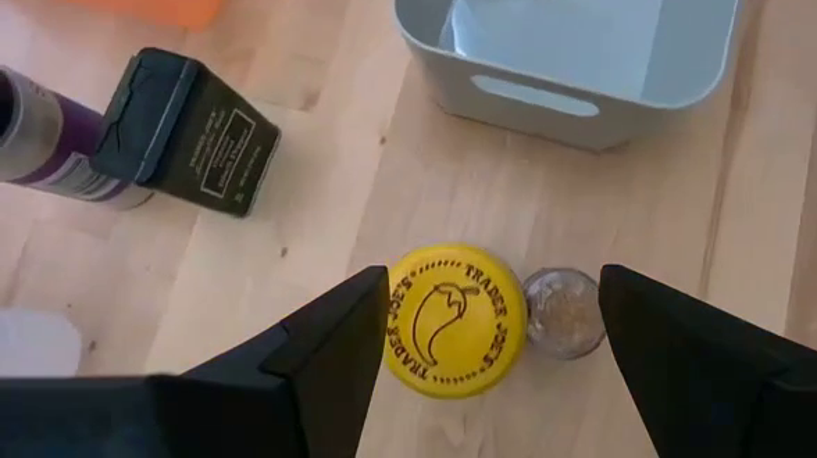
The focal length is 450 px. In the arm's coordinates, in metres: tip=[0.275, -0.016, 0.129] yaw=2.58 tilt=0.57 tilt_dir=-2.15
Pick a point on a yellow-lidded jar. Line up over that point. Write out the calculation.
Yellow-lidded jar: pixel (452, 321)
Where the gripper would land: (481, 295)
Offset right in the picture ≈ -0.009 m
Offset up in the picture ≈ -0.008 m
Picture right, in the arm's axes = (cos(yaw), sin(yaw)) = (cos(2.58), sin(2.58)) = (-0.846, 0.533)
Picture up, in the arm's axes = (-sin(yaw), cos(yaw)) = (-0.533, -0.846)
Move = offset right × picture right + offset up × picture up = -0.009 × (-0.846, 0.533) + (-0.008) × (-0.533, -0.846) = (0.012, 0.002) m
New position = tip + move = (0.275, -0.016) + (0.012, 0.002) = (0.287, -0.014) m
Distance to move = √(0.012² + 0.002²) = 0.012 m
Lined up before moving (within 0.02 m)? 0.012 < 0.02, so yes
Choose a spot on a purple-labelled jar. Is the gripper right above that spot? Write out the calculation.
Purple-labelled jar: pixel (50, 147)
Where the gripper would land: (481, 295)
Offset right in the picture ≈ -0.181 m
Offset up in the picture ≈ 0.064 m
Picture right, in the arm's axes = (cos(yaw), sin(yaw)) = (cos(2.58), sin(2.58)) = (-0.846, 0.533)
Picture up, in the arm's axes = (-sin(yaw), cos(yaw)) = (-0.533, -0.846)
Move = offset right × picture right + offset up × picture up = -0.181 × (-0.846, 0.533) + 0.064 × (-0.533, -0.846) = (0.119, -0.151) m
New position = tip + move = (0.275, -0.016) + (0.119, -0.151) = (0.394, -0.167) m
Distance to move = √(0.119² + (-0.151)²) = 0.192 m
Lined up (within 0.02 m)? 0.192 ≥ 0.02, so no
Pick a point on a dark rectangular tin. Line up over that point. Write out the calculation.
Dark rectangular tin: pixel (192, 131)
Where the gripper would land: (481, 295)
Offset right in the picture ≈ -0.118 m
Offset up in the picture ≈ 0.070 m
Picture right, in the arm's axes = (cos(yaw), sin(yaw)) = (cos(2.58), sin(2.58)) = (-0.846, 0.533)
Picture up, in the arm's axes = (-sin(yaw), cos(yaw)) = (-0.533, -0.846)
Move = offset right × picture right + offset up × picture up = -0.118 × (-0.846, 0.533) + 0.070 × (-0.533, -0.846) = (0.063, -0.122) m
New position = tip + move = (0.275, -0.016) + (0.063, -0.122) = (0.338, -0.138) m
Distance to move = √(0.063² + (-0.122)²) = 0.137 m
Lined up before moving (within 0.02 m)? 0.137 ≥ 0.02, so no
